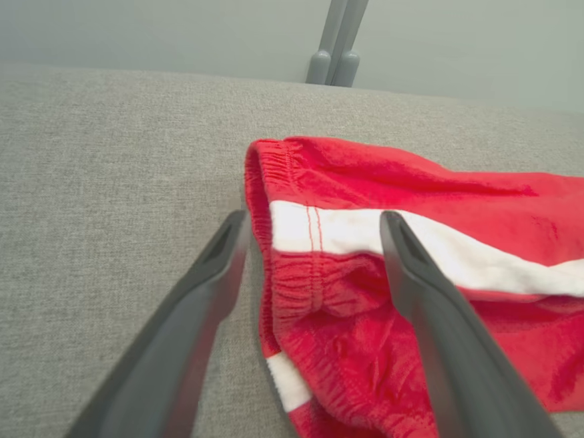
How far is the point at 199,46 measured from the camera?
529 mm

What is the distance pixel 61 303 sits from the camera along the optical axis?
14.4 cm

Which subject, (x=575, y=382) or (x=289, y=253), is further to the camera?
(x=575, y=382)

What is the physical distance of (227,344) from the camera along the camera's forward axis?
147 mm

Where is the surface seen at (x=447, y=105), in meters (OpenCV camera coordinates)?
(0.163, -0.119, 0.328)

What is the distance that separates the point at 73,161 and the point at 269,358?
0.509 ft

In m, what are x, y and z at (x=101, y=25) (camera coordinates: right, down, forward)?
(-0.282, -0.287, 0.470)

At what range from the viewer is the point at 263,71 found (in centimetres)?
58.9

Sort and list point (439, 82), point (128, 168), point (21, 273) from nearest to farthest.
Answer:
point (21, 273) → point (128, 168) → point (439, 82)

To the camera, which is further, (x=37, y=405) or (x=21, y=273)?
(x=21, y=273)

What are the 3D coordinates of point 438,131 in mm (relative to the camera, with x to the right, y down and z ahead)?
(132, -79, 285)

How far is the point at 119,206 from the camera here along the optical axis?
17.6cm

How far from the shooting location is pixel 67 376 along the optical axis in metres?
0.130

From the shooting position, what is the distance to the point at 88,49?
494 millimetres

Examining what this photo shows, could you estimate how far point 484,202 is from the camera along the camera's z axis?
0.183 meters

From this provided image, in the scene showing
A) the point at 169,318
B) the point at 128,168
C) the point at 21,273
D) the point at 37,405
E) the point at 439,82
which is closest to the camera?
the point at 169,318

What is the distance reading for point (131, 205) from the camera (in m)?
0.178

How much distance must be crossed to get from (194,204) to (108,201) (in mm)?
44

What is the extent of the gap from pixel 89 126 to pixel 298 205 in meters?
0.157

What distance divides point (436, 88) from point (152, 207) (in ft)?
2.407

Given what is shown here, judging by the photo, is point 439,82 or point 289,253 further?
point 439,82

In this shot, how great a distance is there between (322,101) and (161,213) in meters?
0.173

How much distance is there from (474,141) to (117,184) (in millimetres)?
288
